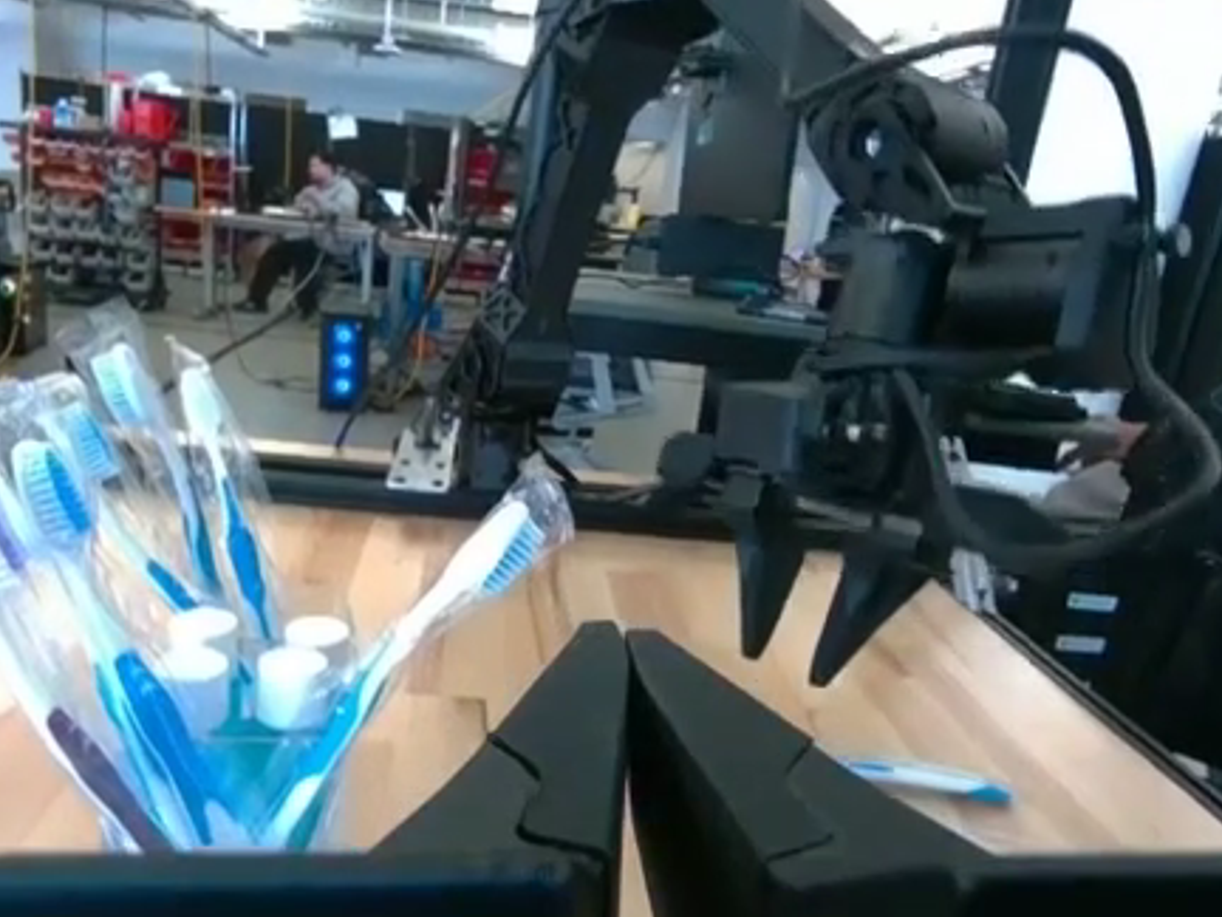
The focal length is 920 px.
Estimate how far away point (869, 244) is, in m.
0.41
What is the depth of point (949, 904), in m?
0.04
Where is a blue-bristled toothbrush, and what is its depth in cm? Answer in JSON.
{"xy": [125, 386], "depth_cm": 34.1}
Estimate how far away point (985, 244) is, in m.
0.40
